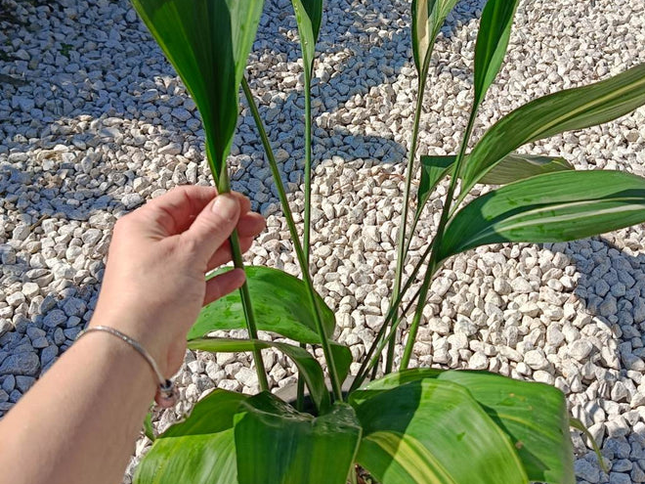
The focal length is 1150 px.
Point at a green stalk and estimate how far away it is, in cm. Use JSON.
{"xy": [293, 237], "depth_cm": 125.4}
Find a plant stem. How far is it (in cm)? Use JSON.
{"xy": [306, 215], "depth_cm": 139.6}
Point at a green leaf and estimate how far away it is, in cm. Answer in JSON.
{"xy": [556, 209], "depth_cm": 121.4}
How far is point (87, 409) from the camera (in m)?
0.906
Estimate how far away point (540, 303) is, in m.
1.839
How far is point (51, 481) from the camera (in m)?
0.872
